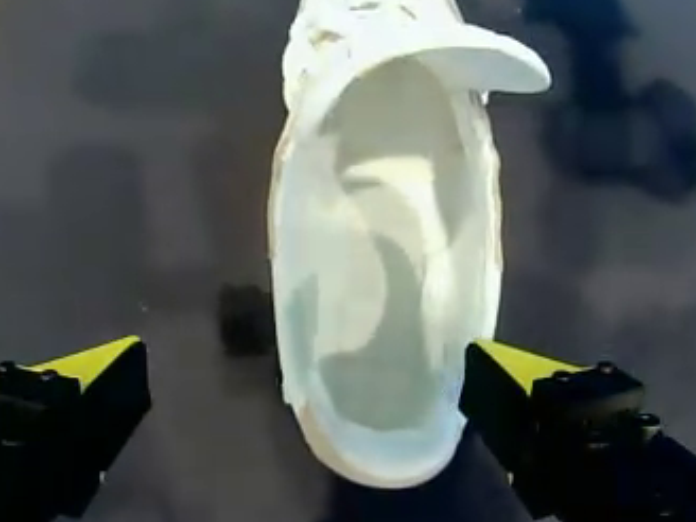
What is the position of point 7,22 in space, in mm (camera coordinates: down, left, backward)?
(-189, 289, -257)

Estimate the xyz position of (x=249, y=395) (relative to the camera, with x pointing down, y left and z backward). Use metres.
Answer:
(0.079, 0.055, -0.247)

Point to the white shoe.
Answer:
(380, 232)

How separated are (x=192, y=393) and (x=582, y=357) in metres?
0.23

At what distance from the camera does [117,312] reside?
0.25 meters

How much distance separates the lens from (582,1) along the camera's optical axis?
264 millimetres

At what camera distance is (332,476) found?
0.24 m

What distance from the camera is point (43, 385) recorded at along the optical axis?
70mm

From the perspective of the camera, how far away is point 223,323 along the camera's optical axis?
0.25 meters

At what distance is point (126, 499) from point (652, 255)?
379mm

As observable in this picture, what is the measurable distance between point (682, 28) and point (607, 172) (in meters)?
0.17

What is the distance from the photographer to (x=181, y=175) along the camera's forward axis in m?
0.25

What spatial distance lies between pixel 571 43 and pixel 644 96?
69 mm

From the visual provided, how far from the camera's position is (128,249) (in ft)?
0.82

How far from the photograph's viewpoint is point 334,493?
244 mm
